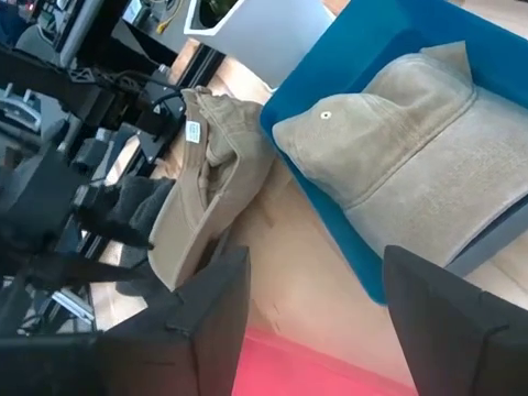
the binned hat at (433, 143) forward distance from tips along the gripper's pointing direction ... 136 millimeters
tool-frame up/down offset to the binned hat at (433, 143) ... 9 millimeters up
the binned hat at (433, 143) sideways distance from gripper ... 86 millimeters right
